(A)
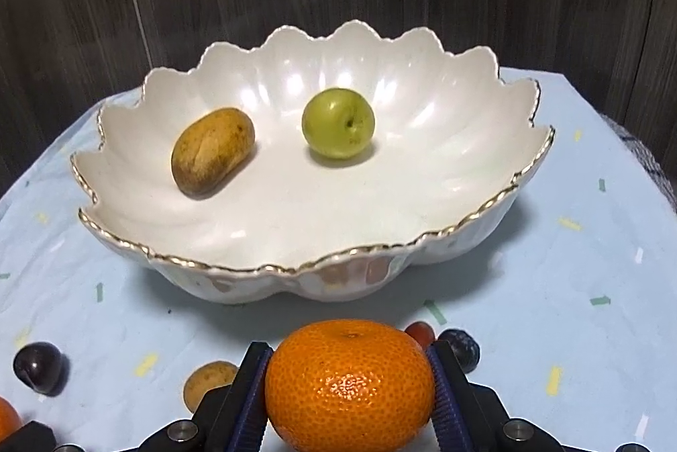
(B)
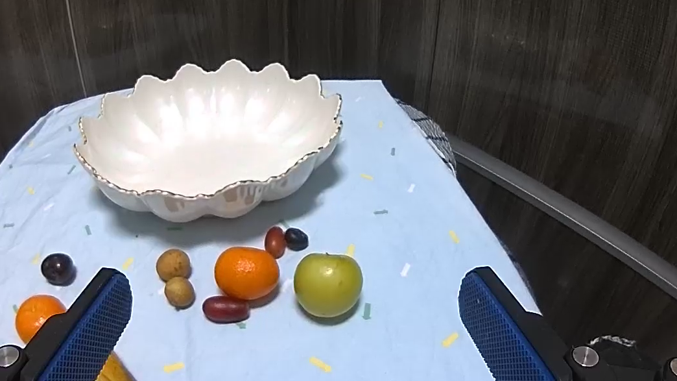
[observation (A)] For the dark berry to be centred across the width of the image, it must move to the left.
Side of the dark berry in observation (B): left.
